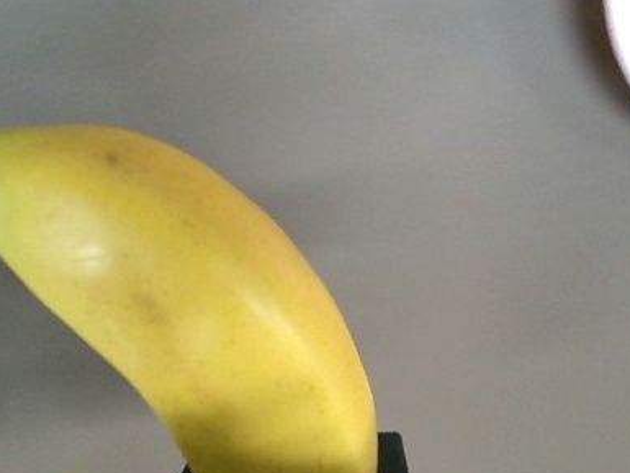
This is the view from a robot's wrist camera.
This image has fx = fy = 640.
1. Can you tell how far the point at 63,174 is from the camera in inches?
Roughly 3.7 in from the viewpoint.
2. How far is the point at 511,46 from where the picture was taken in inches?
Looks like 11.1 in.
3. When you look at this picture and think about how far things are from the camera, which would you say is nearer, the point at 71,405 or the point at 172,310?
The point at 172,310, it seems.
4. Tell me the distance between the point at 329,326 and the point at 63,174. In inches, please.
Roughly 1.9 in.
